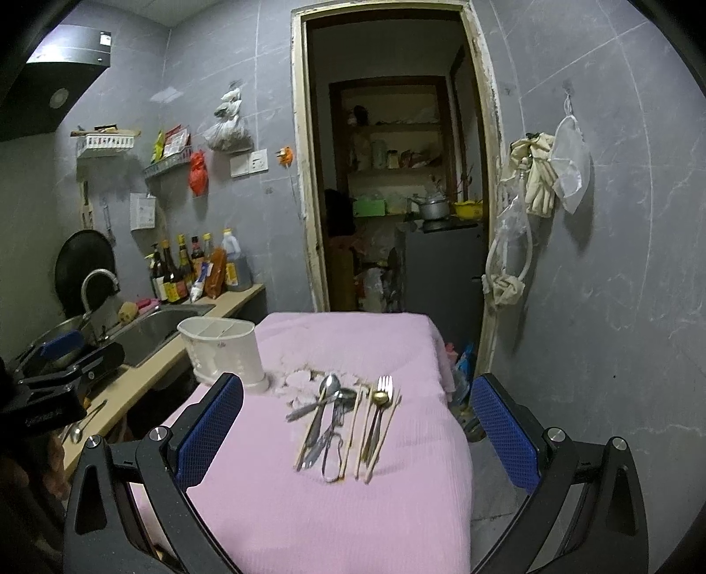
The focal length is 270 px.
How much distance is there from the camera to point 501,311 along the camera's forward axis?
0.992m

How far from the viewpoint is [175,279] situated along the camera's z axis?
93.7cm

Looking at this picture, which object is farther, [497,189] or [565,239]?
[497,189]

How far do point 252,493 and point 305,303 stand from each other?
0.892 meters

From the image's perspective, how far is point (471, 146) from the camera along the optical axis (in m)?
1.513

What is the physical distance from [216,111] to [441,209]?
4.313 feet

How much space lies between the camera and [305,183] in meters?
0.950

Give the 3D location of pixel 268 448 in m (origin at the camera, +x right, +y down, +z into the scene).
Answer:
(-0.128, 0.224, 0.345)

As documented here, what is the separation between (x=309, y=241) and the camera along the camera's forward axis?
1.032 m

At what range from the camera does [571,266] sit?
584 millimetres

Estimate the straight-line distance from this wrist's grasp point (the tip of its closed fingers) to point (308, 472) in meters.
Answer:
0.271

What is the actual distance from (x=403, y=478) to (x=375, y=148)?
2255mm

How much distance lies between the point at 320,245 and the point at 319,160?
359 millimetres

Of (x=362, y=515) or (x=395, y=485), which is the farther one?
(x=395, y=485)

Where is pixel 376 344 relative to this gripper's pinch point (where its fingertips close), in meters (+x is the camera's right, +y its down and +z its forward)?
(0.048, 0.070, 0.488)

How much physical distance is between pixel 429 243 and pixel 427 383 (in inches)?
38.00

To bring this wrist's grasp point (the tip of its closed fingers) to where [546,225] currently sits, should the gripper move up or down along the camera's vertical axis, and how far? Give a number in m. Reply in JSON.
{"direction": "up", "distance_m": 0.273}

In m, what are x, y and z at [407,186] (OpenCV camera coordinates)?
(0.437, -0.939, 2.122)

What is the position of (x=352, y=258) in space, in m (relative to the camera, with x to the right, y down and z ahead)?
(-0.020, -0.294, 1.995)

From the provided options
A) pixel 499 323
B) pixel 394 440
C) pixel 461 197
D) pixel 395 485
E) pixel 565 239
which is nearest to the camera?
pixel 395 485

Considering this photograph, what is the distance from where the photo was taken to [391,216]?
7.137ft

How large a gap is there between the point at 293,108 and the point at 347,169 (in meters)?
1.268

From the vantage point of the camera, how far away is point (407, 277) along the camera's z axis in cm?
139.2

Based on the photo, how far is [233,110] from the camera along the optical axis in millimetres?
778

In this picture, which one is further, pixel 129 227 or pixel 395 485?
pixel 129 227

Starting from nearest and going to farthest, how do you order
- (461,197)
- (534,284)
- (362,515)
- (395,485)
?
(362,515) < (395,485) < (534,284) < (461,197)

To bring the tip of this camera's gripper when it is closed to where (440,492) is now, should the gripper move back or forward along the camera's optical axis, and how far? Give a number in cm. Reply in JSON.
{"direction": "forward", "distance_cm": 13.0}
